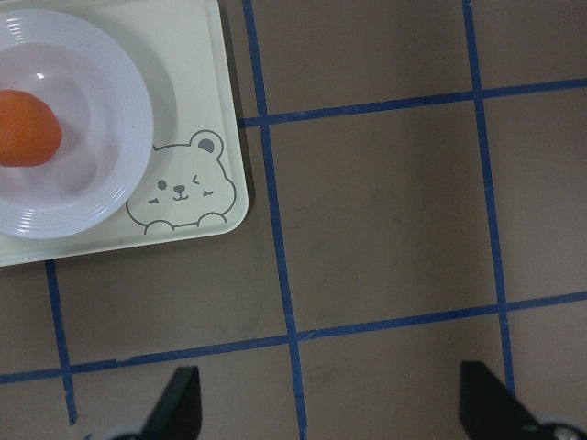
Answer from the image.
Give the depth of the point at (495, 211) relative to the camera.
0.474m
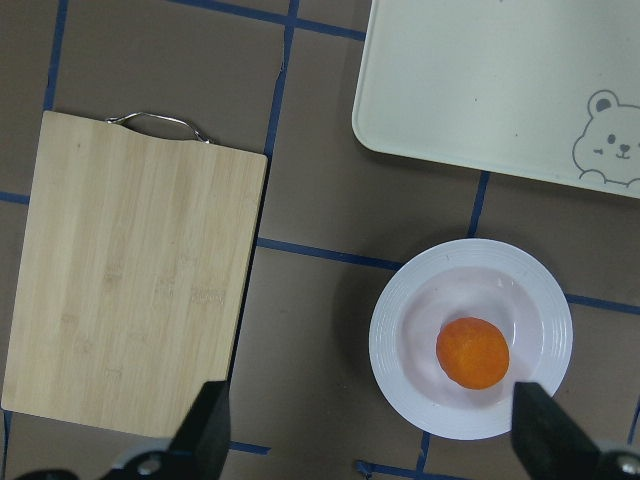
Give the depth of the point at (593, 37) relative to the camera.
0.512m
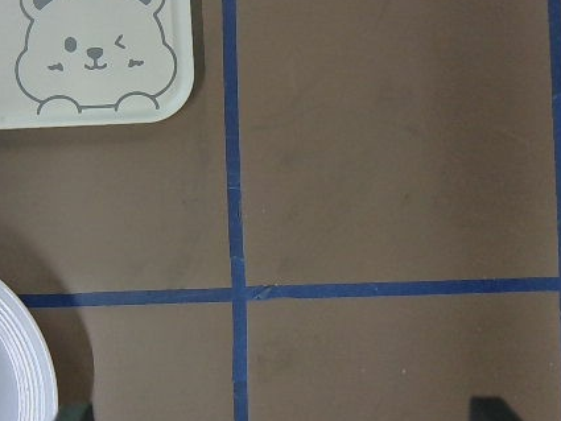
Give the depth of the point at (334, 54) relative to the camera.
0.447m
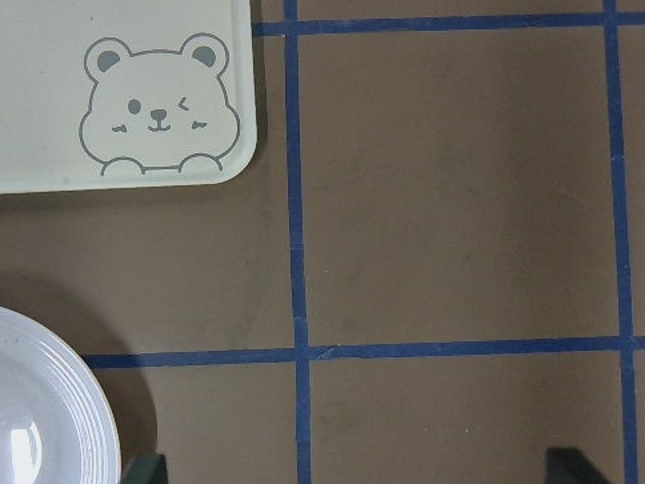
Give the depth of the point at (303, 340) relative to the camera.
0.453m
